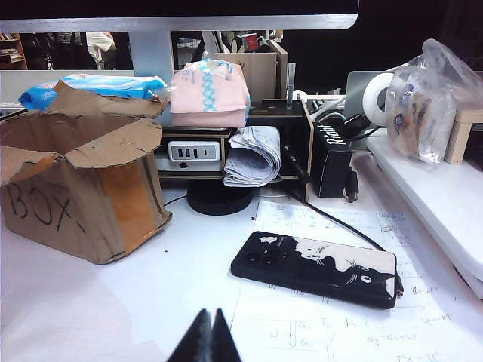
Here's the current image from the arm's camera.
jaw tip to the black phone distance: 28 centimeters
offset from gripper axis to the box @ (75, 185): Left by 17 centimeters; down by 10 centimeters
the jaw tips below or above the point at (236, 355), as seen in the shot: Above
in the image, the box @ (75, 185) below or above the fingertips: Above
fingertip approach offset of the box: 23 centimeters
